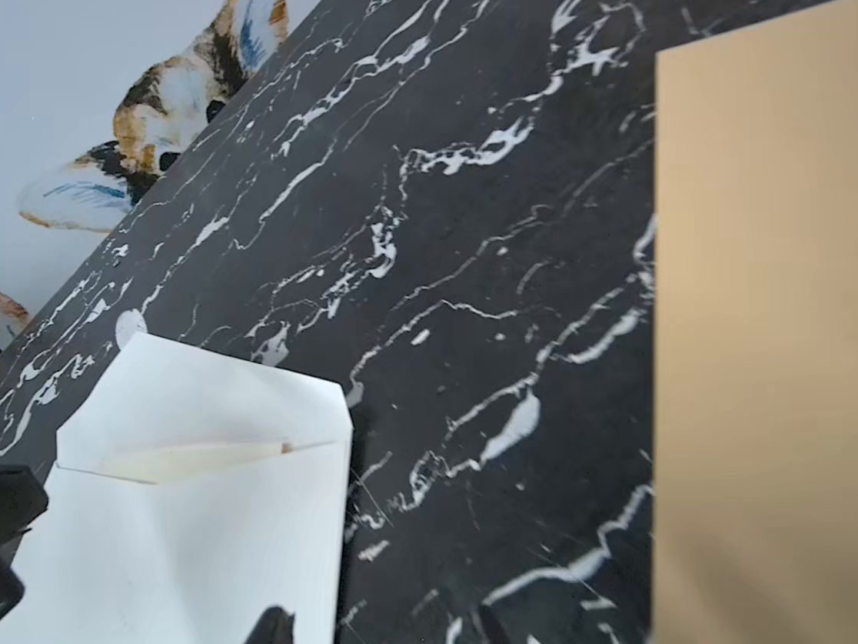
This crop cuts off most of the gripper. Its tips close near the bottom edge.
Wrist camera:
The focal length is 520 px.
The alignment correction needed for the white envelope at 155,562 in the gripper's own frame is 4 inches to the left and 4 inches down.
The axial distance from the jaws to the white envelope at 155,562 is 4 inches.
